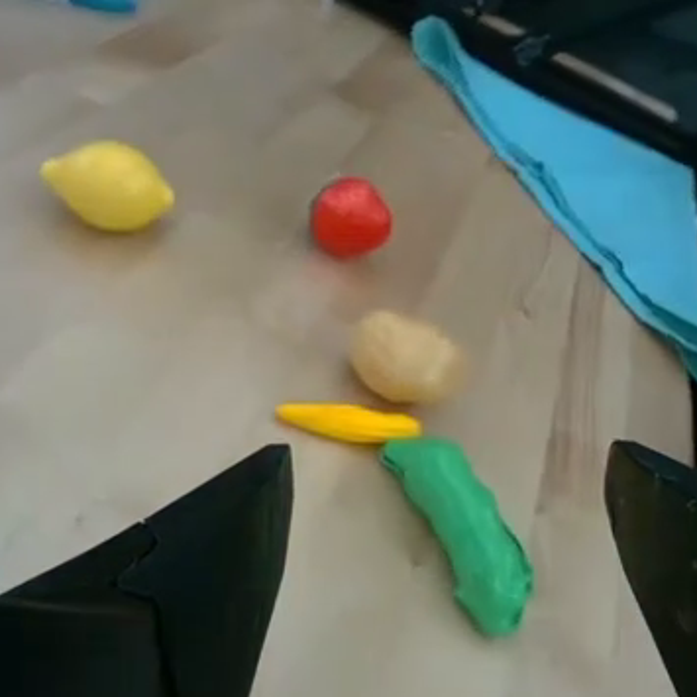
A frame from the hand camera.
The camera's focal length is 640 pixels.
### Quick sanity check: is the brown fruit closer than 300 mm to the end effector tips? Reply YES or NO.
YES

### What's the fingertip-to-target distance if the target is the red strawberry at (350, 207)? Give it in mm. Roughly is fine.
265

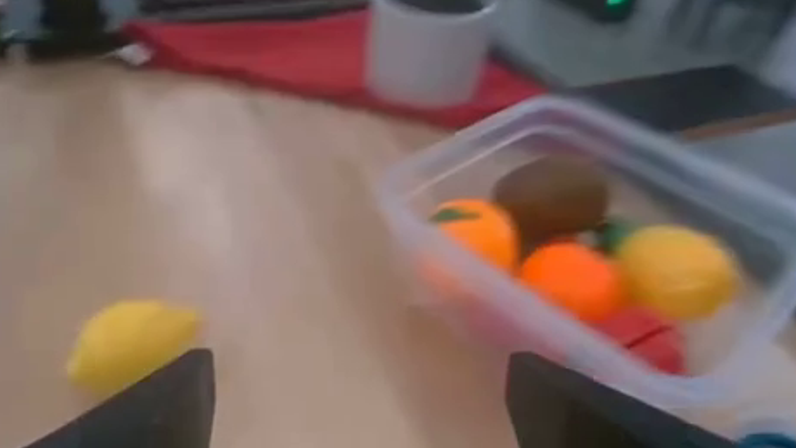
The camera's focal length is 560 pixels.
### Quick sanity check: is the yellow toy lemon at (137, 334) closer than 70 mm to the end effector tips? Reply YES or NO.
NO

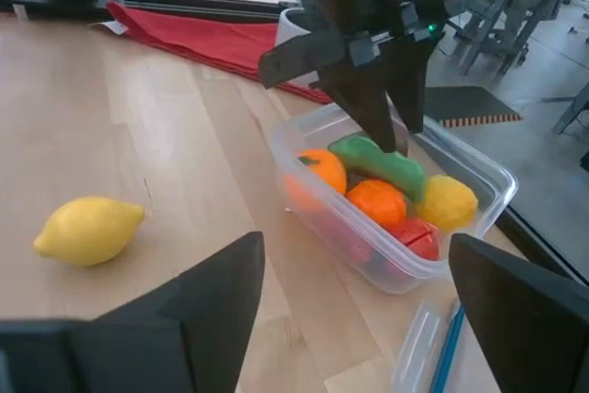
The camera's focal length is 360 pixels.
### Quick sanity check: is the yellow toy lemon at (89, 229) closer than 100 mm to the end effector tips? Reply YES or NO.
NO

